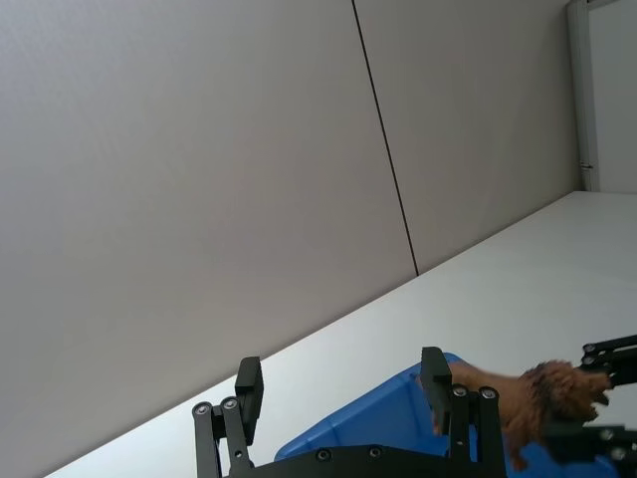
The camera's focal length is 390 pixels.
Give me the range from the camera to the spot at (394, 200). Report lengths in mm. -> Somewhere near 602 millimeters.
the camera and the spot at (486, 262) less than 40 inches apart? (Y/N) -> Y
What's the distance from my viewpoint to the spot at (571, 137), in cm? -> That's 77.9 centimeters.
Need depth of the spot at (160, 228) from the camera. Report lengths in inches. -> That's 17.9 inches.
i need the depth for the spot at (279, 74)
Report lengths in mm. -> Estimated at 494 millimeters.
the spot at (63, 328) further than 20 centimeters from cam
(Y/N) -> Y
